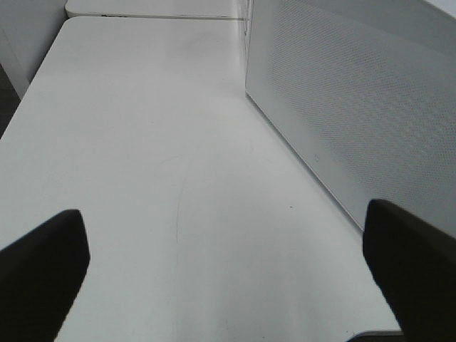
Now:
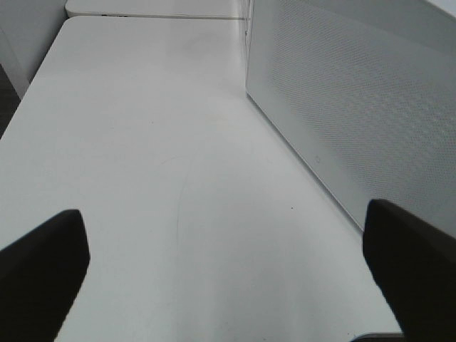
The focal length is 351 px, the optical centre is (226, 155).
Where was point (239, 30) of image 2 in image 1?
[238, 30]
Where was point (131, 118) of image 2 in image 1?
[131, 118]
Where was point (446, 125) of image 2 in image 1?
[444, 123]
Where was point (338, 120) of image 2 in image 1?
[336, 119]
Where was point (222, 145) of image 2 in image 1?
[221, 145]
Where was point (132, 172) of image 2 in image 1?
[132, 171]
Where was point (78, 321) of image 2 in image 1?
[77, 320]
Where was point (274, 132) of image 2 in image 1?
[273, 131]
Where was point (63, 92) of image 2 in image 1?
[63, 93]
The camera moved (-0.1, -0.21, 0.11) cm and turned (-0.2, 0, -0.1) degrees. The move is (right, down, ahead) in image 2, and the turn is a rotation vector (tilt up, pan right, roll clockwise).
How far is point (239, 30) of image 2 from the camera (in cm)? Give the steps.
Same point in image 1: (238, 30)
Lens distortion: small
With the camera's turn undone = (238, 30) rotated by (0.2, 0, 0.1) degrees = (238, 29)
Parallax in x = 238 - 239 = -1 px, too small to triangulate
Depth by eye ≈ 67.9 cm
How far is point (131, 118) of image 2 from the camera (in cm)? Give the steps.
Same point in image 1: (131, 118)
Lens distortion: small
With the camera's turn undone = (131, 118) rotated by (0.2, 0, 0.1) degrees = (131, 117)
Parallax in y = 117 - 118 = -1 px, too small to triangulate
Depth by eye ≈ 51.2 cm
